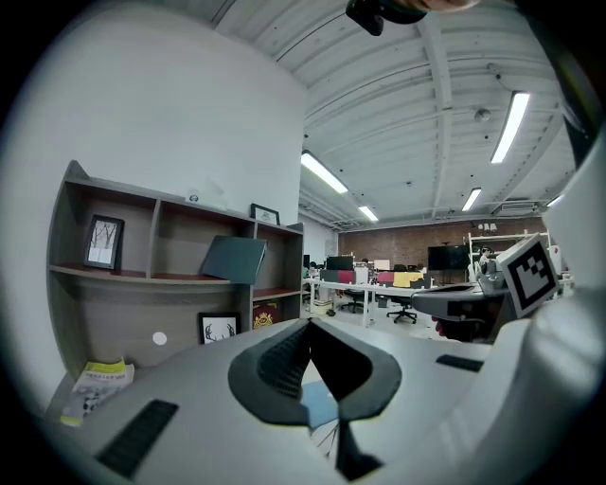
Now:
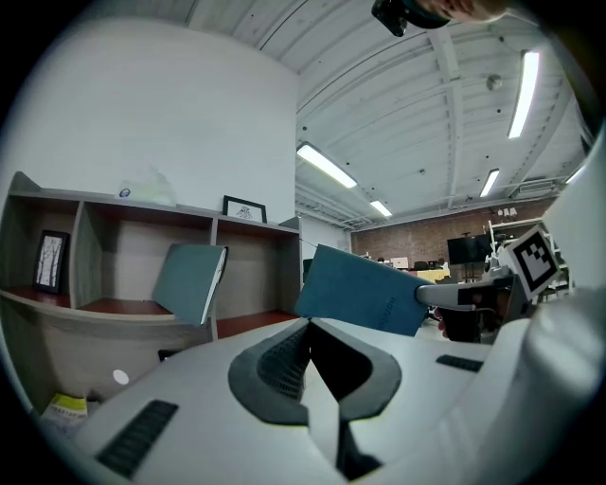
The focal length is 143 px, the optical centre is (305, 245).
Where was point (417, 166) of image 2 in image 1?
[404, 178]
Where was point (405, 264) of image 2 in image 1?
[387, 266]
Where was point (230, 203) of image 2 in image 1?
[256, 209]
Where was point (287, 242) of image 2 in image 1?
[292, 240]
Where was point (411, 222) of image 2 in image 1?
[396, 228]
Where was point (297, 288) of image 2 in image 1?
[299, 275]
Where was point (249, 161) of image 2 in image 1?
[268, 176]
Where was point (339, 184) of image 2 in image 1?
[331, 188]
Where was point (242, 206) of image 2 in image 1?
[264, 212]
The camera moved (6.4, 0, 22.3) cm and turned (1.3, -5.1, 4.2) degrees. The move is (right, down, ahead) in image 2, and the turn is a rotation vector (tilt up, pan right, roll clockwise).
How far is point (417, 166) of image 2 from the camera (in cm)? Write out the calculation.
Same point in image 1: (404, 178)
Lens distortion: too large to triangulate
Estimated depth ≈ 207.3 cm
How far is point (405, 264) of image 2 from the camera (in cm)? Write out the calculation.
Same point in image 1: (387, 266)
Lens distortion: too large to triangulate
Estimated depth ≈ 397.5 cm
